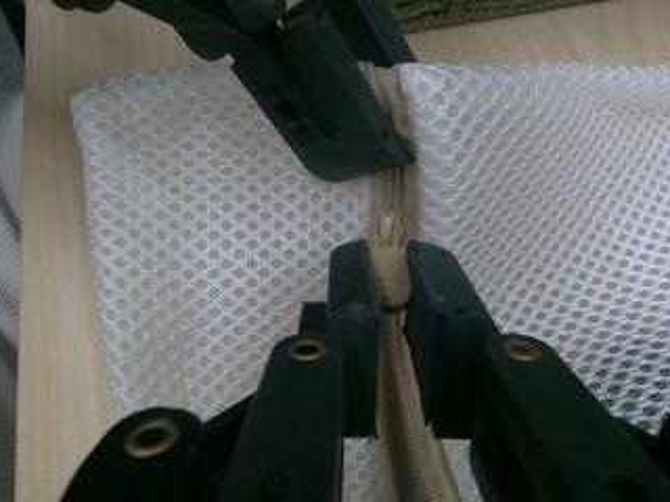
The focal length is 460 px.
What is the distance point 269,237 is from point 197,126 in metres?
0.042

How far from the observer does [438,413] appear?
0.240 feet

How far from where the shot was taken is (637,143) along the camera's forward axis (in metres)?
0.143

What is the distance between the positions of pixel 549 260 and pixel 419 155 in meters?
0.056

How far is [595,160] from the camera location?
137 mm

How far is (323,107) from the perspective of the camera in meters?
0.101

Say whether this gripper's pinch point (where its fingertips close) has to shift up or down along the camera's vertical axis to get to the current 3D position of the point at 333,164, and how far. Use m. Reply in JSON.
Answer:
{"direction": "up", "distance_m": 0.028}

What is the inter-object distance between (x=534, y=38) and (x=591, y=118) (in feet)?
0.238

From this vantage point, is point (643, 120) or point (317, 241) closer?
point (317, 241)

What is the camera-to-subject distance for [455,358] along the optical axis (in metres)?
0.071

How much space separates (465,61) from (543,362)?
6.12 inches

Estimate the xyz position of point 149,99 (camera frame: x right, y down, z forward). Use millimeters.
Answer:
(-53, -43, 131)

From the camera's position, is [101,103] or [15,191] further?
[15,191]

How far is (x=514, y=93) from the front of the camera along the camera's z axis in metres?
0.129

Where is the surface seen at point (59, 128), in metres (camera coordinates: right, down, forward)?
(-0.107, -0.048, 0.179)

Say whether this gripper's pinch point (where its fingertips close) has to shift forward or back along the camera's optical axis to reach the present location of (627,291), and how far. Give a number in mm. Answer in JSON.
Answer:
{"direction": "forward", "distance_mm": 24}

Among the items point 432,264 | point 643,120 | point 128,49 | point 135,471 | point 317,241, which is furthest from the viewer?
point 128,49

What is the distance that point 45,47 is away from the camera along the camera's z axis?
192mm

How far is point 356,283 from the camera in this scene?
0.081 metres

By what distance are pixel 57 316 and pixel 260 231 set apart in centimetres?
8.6

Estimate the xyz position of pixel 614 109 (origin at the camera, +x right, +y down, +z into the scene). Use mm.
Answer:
(89, -45, 140)

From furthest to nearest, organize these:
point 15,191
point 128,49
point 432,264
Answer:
point 15,191 → point 128,49 → point 432,264

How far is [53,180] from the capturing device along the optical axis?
17.2 centimetres

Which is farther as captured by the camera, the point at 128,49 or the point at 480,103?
the point at 128,49

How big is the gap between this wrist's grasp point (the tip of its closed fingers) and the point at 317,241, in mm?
19

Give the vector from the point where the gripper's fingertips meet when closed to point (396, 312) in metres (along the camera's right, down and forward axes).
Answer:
(0.000, 0.006, -0.018)

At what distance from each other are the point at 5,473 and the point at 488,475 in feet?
0.722
